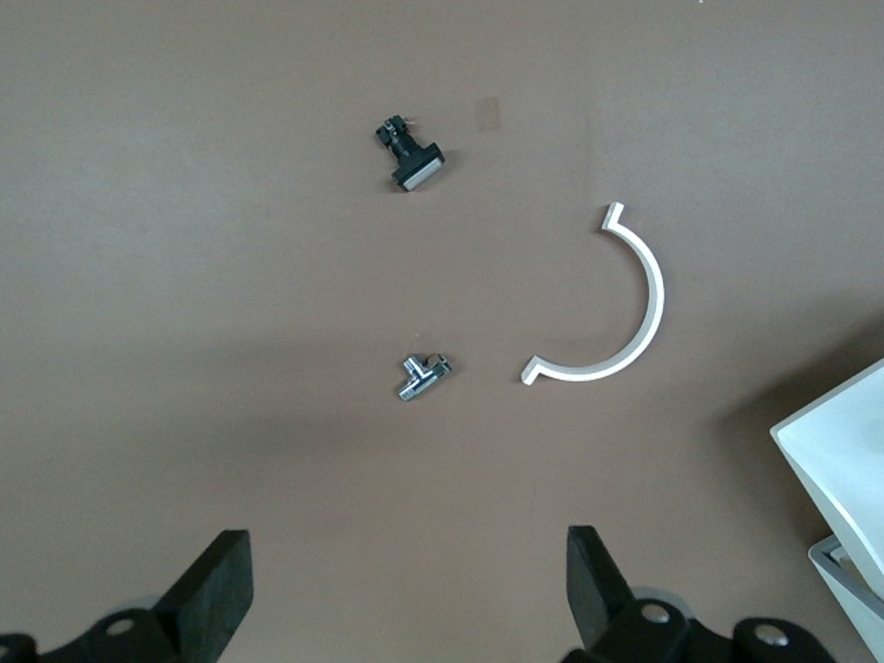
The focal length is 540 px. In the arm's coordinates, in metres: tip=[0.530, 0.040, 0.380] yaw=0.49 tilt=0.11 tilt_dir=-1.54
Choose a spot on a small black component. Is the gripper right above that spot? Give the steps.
Small black component: at (419, 162)
Where the gripper would land: (455, 325)
Error right in the picture ≈ -0.030 m
Error up in the picture ≈ 0.158 m
Picture right, in the arm's axes = (cos(yaw), sin(yaw)) = (cos(0.49), sin(0.49)) = (0.882, 0.471)
Picture up, in the arm's axes = (-sin(yaw), cos(yaw)) = (-0.471, 0.882)
Move = error right * picture right + error up * picture up = -0.030 * (0.882, 0.471) + 0.158 * (-0.471, 0.882) = (-0.101, 0.125) m
Goal = tip + move = (0.530, 0.040) + (-0.101, 0.125) = (0.429, 0.165) m
Length of the move = sqrt((-0.101)^2 + 0.125^2) = 0.161 m
Lined up (within 0.02 m)? 0.161 >= 0.02, so no
